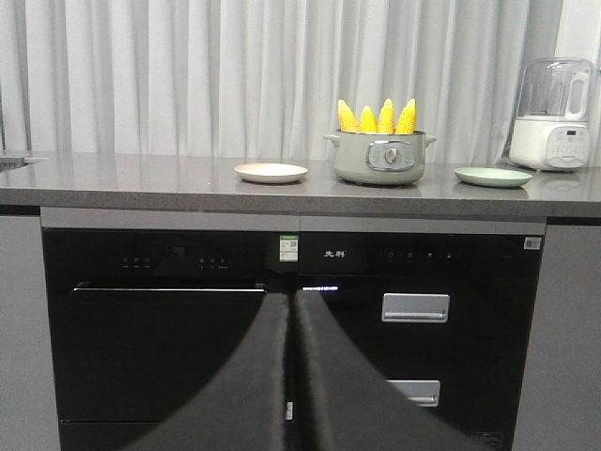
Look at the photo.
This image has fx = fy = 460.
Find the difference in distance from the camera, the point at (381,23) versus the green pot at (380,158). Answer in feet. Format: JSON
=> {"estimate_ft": 1.4}
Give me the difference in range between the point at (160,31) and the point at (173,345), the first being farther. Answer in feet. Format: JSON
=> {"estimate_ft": 1.4}
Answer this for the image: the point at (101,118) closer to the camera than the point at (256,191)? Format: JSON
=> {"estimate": false}
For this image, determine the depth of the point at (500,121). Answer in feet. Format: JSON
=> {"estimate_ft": 5.5}
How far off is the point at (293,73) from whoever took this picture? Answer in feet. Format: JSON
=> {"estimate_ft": 5.3}
